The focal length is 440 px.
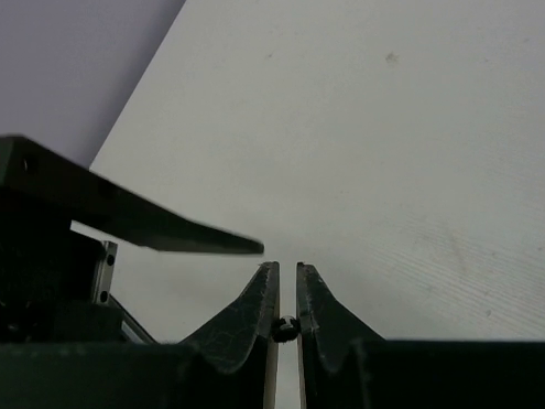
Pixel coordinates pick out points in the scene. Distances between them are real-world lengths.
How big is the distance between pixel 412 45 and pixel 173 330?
44.3 centimetres

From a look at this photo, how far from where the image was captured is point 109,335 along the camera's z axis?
8.86 inches

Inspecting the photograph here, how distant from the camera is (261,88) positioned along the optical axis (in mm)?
608

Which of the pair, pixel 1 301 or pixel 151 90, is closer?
pixel 1 301

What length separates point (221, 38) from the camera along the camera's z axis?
705 millimetres

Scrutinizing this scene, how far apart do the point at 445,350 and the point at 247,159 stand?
548mm

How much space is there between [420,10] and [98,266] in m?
0.461

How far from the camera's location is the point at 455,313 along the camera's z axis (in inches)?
14.42

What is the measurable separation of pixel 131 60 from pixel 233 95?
11.50 inches

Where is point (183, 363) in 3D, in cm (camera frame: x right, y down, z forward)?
(-0.8, 1.5, 4.0)

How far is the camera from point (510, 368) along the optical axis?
0.031 m

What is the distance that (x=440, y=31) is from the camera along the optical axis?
477 mm

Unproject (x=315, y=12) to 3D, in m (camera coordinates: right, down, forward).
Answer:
(0.060, -0.266, 0.602)

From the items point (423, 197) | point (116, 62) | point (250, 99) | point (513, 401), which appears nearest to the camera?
point (513, 401)

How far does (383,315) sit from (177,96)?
494 millimetres

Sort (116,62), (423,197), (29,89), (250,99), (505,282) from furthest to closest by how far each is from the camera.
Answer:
(116,62) > (29,89) > (250,99) > (423,197) > (505,282)

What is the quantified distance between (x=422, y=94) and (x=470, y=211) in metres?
0.145

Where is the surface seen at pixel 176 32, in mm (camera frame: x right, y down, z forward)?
(-172, -310, 790)

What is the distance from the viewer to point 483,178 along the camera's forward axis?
0.393m

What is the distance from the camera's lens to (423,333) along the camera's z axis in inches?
14.76

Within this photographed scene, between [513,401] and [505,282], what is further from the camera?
[505,282]

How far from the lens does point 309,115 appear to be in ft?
1.771

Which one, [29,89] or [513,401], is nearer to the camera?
[513,401]
